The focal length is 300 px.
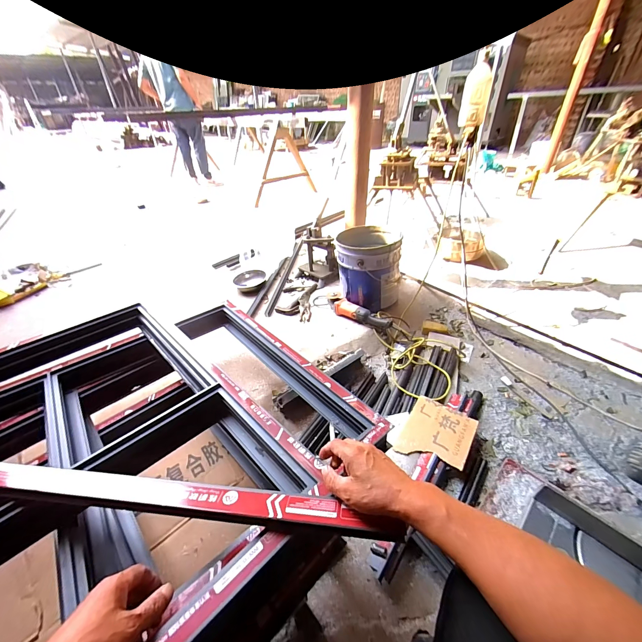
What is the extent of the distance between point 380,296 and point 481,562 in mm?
1075

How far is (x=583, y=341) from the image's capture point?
132.2 centimetres

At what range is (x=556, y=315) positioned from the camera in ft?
4.731

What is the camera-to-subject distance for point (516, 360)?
1233mm

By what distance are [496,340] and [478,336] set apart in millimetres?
75

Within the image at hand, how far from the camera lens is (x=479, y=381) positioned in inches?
45.38

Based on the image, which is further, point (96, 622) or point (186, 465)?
point (186, 465)

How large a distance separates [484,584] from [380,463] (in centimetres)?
15.7

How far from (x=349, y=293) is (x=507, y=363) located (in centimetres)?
70.0

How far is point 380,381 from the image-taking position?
1.130 metres

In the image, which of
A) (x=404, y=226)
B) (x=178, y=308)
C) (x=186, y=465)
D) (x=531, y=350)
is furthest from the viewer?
(x=404, y=226)

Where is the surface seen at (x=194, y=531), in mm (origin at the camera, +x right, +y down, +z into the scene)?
(-304, 504, 731)

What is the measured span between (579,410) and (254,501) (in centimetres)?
116.2

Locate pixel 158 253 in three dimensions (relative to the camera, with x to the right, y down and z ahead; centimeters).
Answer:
(-109.9, -45.7, 206.0)

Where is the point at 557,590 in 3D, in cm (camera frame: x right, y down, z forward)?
(20.8, 23.7, 26.8)

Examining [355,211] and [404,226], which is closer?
[355,211]

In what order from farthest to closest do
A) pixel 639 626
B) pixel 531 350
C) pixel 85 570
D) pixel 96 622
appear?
pixel 531 350 → pixel 85 570 → pixel 96 622 → pixel 639 626

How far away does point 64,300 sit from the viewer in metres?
1.626

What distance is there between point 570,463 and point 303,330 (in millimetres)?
982

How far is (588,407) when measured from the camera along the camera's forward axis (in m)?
1.061

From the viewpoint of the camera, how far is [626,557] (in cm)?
63.1

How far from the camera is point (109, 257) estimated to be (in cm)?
201.9

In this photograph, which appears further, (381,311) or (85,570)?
(381,311)
